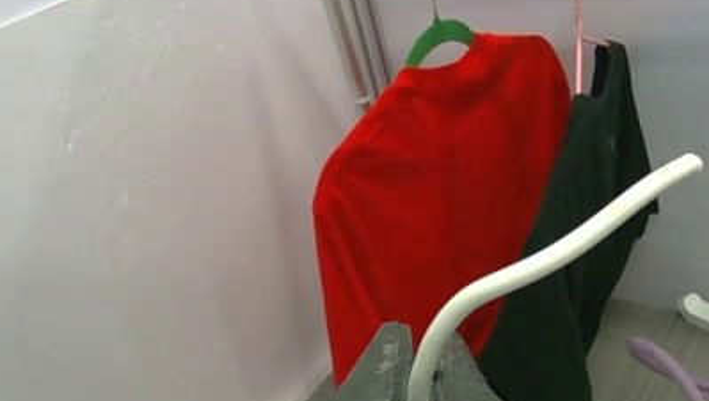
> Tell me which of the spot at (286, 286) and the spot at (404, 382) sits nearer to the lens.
The spot at (404, 382)
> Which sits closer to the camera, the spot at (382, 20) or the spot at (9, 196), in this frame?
The spot at (9, 196)
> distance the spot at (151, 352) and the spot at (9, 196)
Around 0.240 m
